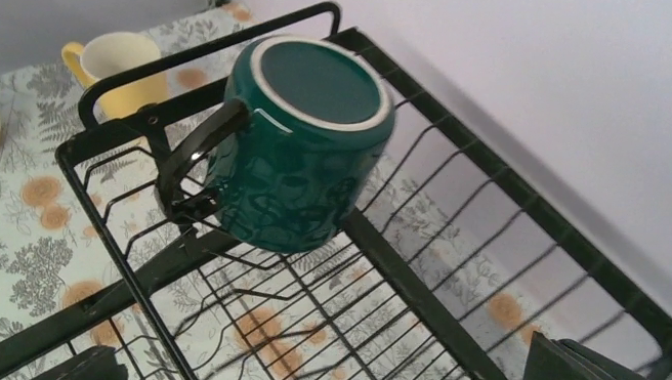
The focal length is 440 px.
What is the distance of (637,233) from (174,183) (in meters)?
0.348

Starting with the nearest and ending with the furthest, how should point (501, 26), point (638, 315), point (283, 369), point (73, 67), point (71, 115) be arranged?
point (638, 315)
point (501, 26)
point (283, 369)
point (73, 67)
point (71, 115)

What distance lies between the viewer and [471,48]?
404 mm

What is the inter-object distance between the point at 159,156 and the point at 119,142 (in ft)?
0.092

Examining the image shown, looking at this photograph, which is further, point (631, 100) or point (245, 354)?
point (245, 354)

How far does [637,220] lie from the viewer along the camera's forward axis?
0.344 m

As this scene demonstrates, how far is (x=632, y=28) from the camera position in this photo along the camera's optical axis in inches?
11.64

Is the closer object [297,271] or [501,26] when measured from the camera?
[501,26]

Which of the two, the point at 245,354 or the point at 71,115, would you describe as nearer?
the point at 245,354

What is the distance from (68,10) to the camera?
61.3 centimetres

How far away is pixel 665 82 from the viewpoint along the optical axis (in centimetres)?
29.3

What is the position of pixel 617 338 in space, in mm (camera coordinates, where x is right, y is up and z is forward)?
(264, -140, 409)

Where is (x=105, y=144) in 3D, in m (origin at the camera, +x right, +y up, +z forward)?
(-0.125, 0.024, 0.235)

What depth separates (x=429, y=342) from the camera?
1.454ft

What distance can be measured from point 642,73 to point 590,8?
57mm

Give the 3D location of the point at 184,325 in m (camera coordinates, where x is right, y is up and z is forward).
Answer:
(-0.147, -0.132, 0.418)

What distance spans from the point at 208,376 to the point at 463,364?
0.234m

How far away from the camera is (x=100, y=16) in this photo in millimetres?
646

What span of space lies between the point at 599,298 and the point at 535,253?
7.1 cm

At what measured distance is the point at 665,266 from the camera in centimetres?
34.1

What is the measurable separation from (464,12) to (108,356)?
0.394m

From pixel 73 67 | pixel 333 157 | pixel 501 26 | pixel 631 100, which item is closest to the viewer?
pixel 333 157

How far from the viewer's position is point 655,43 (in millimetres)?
289
